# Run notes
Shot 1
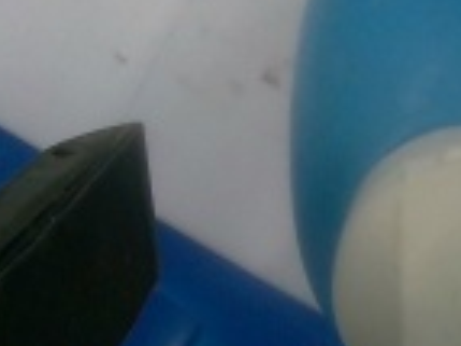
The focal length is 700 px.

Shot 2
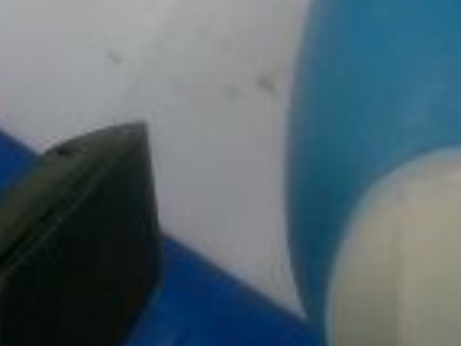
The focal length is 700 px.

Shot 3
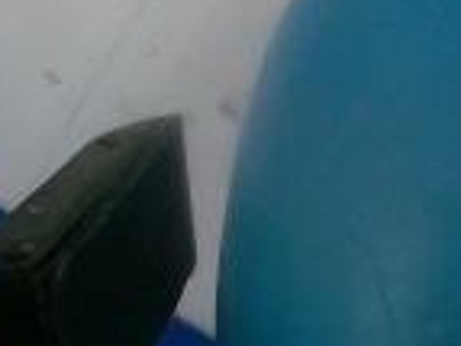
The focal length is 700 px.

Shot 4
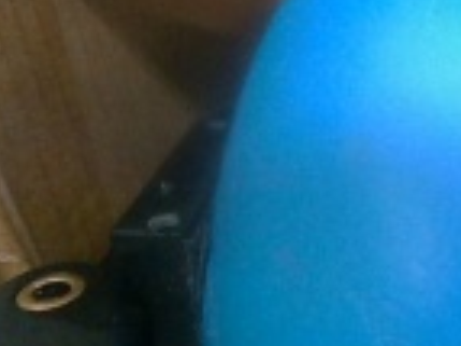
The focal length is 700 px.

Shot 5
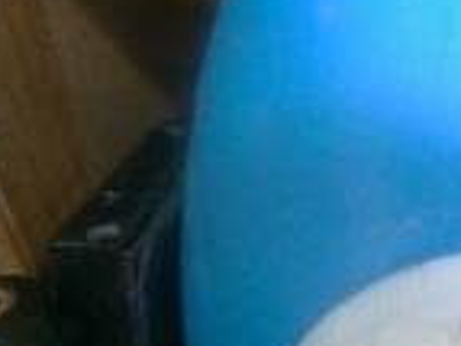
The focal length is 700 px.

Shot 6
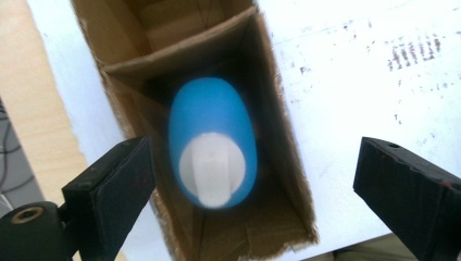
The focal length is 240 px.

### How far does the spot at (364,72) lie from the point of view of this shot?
Roughly 12.4in

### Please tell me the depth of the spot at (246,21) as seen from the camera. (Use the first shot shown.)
Roughly 10.5in

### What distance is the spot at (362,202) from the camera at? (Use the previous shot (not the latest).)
Roughly 2.6in

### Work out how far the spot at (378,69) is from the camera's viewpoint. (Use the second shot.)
Roughly 3.5in

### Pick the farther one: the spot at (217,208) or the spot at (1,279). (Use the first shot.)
The spot at (217,208)

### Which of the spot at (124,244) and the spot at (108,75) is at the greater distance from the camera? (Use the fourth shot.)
The spot at (108,75)

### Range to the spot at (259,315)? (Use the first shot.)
Roughly 11.0in

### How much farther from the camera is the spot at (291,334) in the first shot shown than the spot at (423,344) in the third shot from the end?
8.5in

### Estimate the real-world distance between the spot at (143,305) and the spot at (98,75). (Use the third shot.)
Roughly 6.2in

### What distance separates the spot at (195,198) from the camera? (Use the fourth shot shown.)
Roughly 3.3in

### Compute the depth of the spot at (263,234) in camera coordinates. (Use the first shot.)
Roughly 11.6in

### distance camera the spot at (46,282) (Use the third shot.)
Roughly 2.9in

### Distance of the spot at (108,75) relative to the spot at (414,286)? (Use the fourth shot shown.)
Roughly 2.3in

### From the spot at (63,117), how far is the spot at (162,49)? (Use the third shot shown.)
Roughly 1.7in

